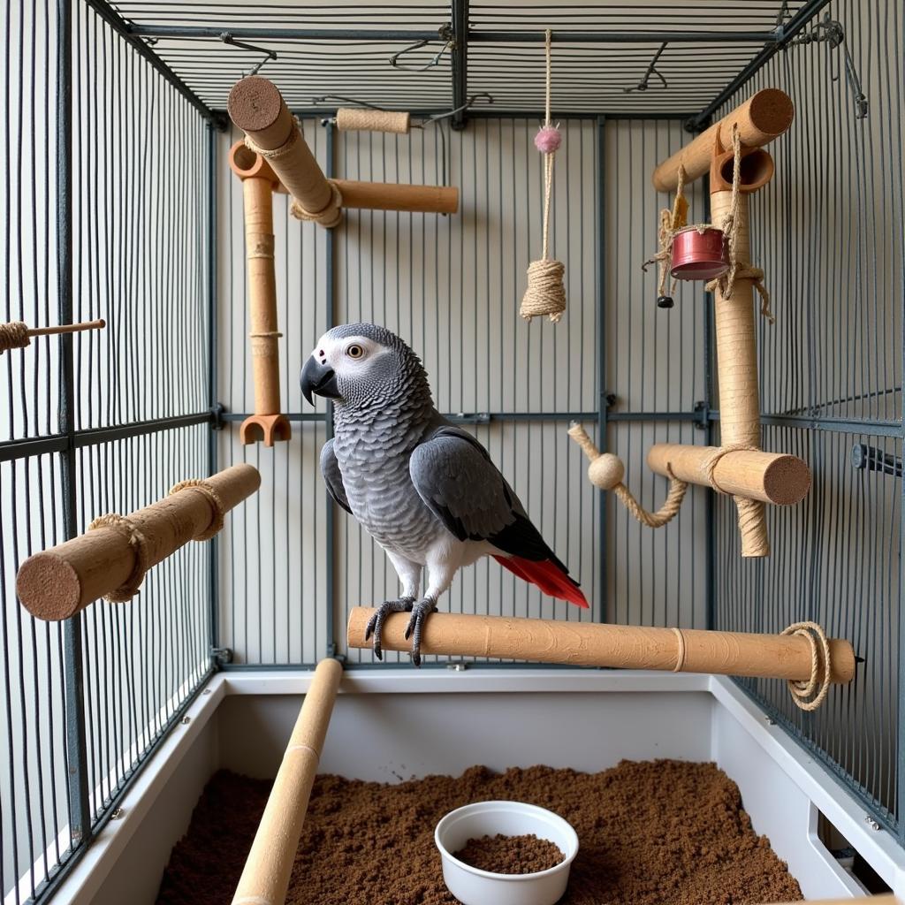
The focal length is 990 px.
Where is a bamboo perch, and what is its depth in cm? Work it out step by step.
Location: (608, 646)
Edges: (347, 628), (855, 661)
Size in the image = √((855 − 347)² + (661 − 628)²) = 509 px
True size ≈ 46.5 cm
Depth = focal length × true size ÷ size in the image = 990 × 46.5 ÷ 509 = 90.4 cm
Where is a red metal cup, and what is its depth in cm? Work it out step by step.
Location: (699, 254)
Edges: (673, 260), (725, 247)
Size in the image = √((725 − 673)² + (260 − 247)²) = 54 px
True size ≈ 5.0 cm
Depth = focal length × true size ÷ size in the image = 990 × 5.0 ÷ 54 = 91.7 cm
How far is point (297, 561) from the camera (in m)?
1.278
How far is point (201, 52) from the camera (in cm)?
110.4
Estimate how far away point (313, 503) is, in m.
1.269
